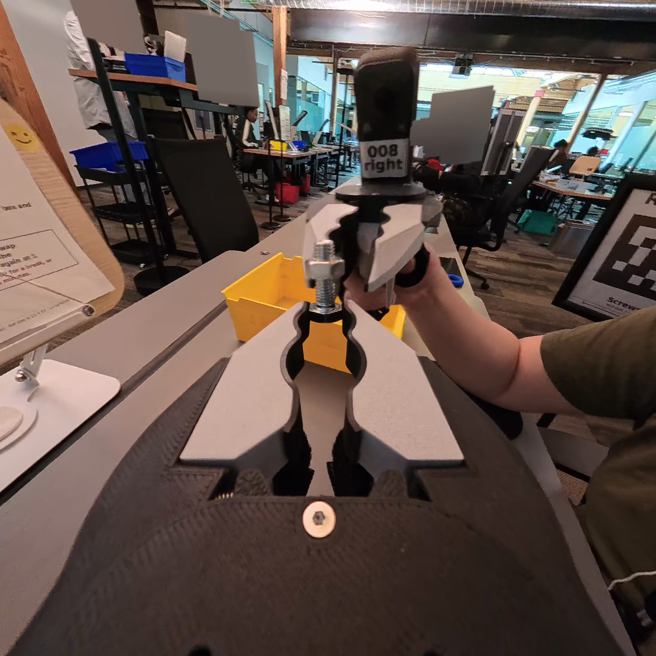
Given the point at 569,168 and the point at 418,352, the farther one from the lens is the point at 569,168.
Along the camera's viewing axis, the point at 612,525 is 0.3 m out.
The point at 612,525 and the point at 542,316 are 2.4 m apart.
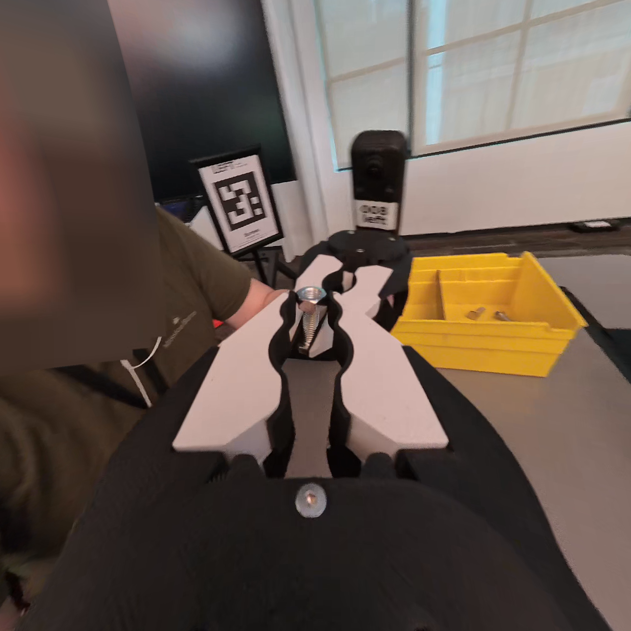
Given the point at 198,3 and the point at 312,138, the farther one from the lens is the point at 312,138.
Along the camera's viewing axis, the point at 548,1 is 1.8 m out.
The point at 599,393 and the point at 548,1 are 2.9 m apart.
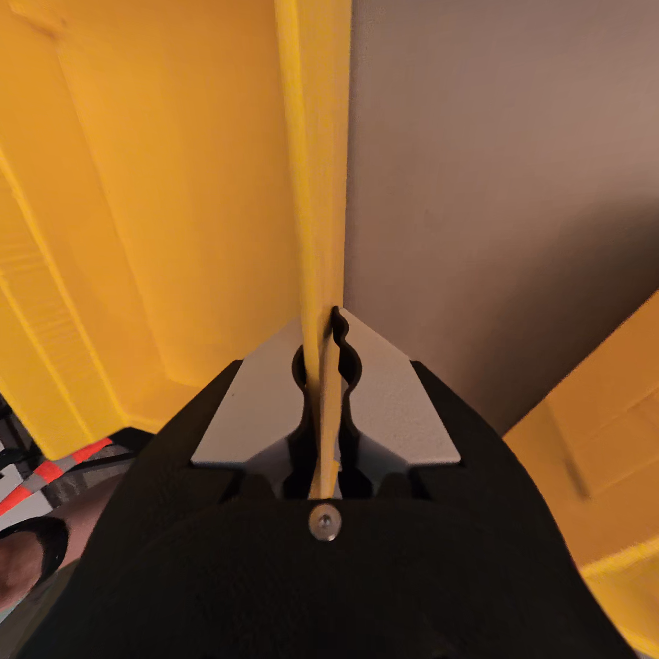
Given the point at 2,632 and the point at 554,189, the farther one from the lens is the point at 2,632.
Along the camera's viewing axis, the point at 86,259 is 0.2 m out.
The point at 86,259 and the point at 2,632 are 4.0 m apart.
